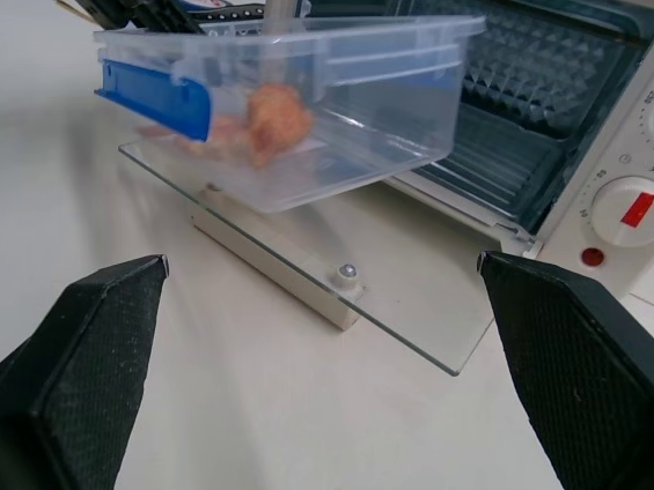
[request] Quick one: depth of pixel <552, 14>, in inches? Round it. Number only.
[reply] 12
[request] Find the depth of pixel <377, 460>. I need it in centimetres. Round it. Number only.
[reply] 20
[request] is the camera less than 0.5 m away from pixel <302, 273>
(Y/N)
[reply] Y
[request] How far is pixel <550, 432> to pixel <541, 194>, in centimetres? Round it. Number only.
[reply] 31
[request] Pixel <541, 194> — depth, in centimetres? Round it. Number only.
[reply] 35
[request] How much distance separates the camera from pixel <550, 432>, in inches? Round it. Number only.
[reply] 3
